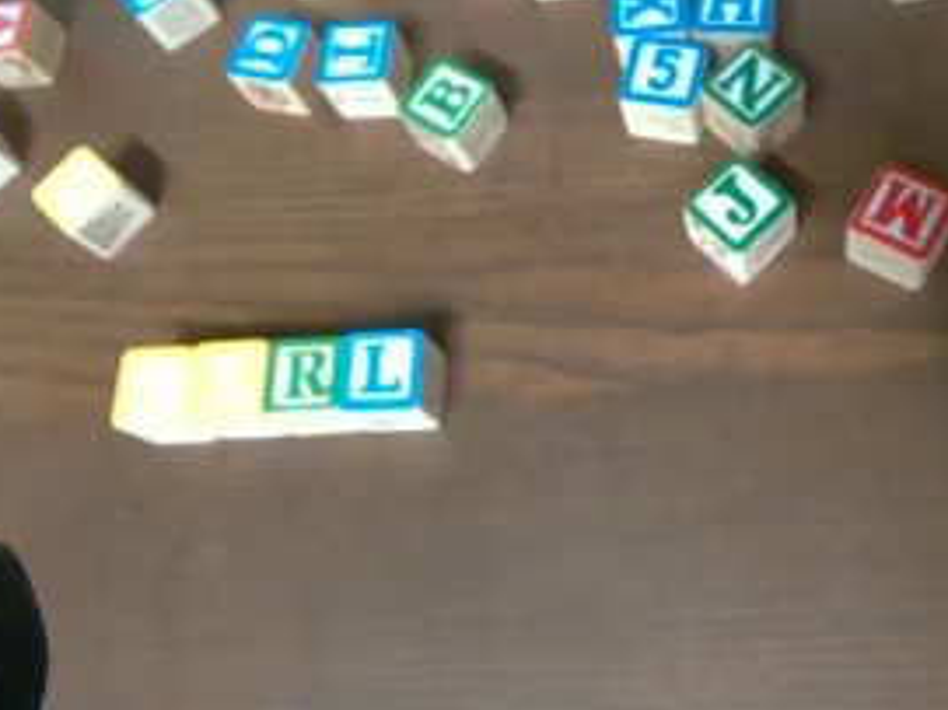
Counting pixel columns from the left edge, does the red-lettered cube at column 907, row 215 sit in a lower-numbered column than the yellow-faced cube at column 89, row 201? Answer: No.
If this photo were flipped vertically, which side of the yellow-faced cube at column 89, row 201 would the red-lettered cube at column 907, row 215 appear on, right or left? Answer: Right.
